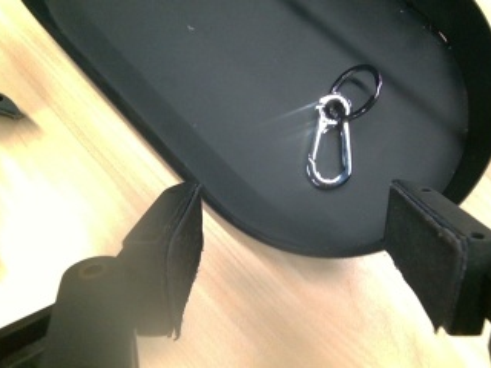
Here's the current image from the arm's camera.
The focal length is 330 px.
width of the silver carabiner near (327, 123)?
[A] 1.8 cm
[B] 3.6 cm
A
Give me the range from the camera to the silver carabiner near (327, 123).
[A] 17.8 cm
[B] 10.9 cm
A
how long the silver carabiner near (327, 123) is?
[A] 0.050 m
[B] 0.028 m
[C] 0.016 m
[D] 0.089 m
A
